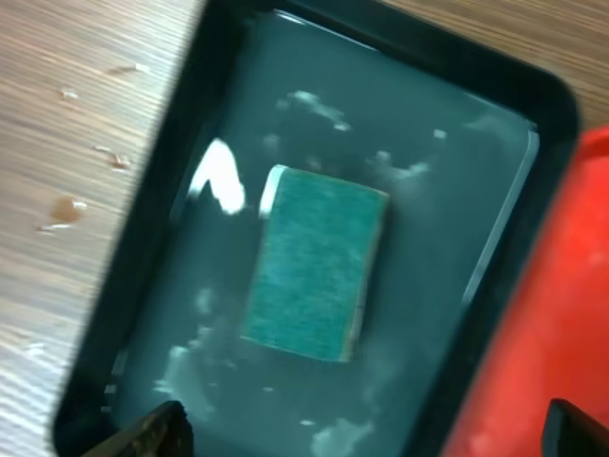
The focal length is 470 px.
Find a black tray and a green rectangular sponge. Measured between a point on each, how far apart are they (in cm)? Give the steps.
Black tray: pixel (138, 317), depth: about 26.2 cm
Green rectangular sponge: pixel (324, 226), depth: about 23.2 cm
Difference across the image: about 11.8 cm
Depth difference = 26.2 - 23.2 = 3.0 cm
Total distance = sqrt(difference across the image^2 + depth difference^2) = sqrt(11.8^2 + 3.0^2) = 12.2 cm
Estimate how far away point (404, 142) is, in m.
0.256
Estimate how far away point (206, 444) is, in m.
0.269
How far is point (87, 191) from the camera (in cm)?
26.1
